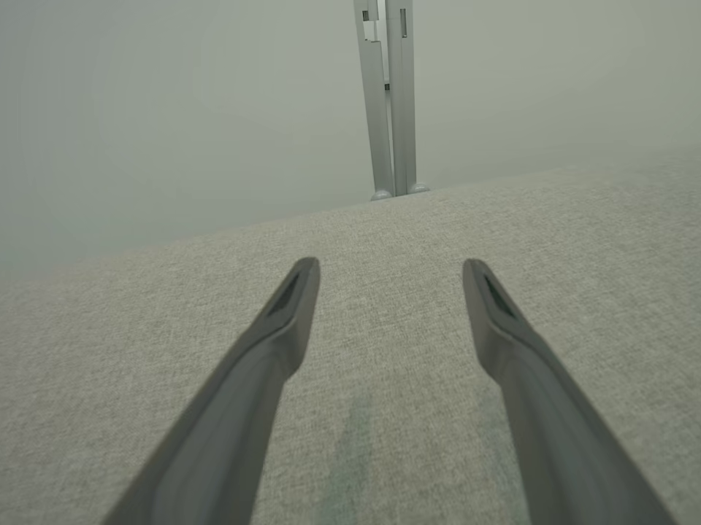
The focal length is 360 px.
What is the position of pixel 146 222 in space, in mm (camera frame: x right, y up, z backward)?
(-318, 64, -576)

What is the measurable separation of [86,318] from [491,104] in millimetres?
586

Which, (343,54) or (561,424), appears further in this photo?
(343,54)

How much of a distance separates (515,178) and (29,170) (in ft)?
2.056

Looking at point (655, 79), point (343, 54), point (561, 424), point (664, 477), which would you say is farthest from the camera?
point (655, 79)

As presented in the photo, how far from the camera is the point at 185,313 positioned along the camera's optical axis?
199mm

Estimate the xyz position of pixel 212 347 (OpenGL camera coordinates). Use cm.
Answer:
(-6.5, -4.0, -17.4)

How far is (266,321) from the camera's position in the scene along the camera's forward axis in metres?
0.082

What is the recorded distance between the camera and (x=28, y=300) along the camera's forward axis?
0.242m

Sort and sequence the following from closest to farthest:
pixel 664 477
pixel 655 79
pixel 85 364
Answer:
1. pixel 664 477
2. pixel 85 364
3. pixel 655 79

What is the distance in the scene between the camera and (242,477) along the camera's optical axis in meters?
0.064

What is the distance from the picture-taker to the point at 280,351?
0.261 ft

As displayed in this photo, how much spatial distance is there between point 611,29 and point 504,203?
0.512m

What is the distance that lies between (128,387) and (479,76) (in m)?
0.583

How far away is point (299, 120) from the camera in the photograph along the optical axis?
1.728 feet

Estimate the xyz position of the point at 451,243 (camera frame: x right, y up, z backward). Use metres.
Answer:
(0.063, 0.012, -0.218)

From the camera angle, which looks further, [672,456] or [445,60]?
[445,60]

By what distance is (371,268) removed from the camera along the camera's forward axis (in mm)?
208

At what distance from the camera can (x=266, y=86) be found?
1.624ft

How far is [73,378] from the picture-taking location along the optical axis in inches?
6.73

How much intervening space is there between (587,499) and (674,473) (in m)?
0.089

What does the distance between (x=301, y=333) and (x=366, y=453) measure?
0.061m
